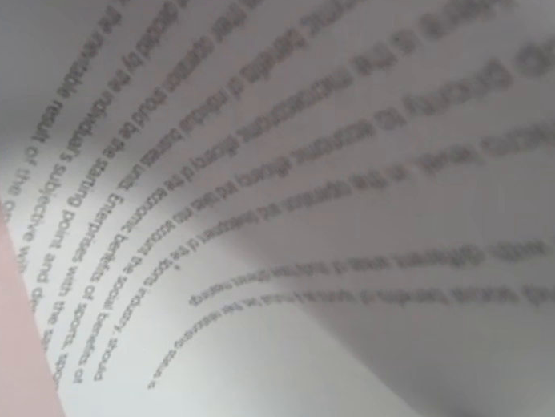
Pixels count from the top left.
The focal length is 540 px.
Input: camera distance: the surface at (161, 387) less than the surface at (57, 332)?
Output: No.
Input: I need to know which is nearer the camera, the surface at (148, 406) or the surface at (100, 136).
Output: The surface at (100, 136).
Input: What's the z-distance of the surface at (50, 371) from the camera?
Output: 117 mm.
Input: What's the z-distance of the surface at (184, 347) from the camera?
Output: 136 mm.
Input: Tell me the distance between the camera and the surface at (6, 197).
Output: 95 mm.
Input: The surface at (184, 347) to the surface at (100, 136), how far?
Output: 63 mm.
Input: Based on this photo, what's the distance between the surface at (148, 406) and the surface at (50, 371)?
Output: 39 mm.
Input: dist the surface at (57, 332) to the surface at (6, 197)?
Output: 35 mm.
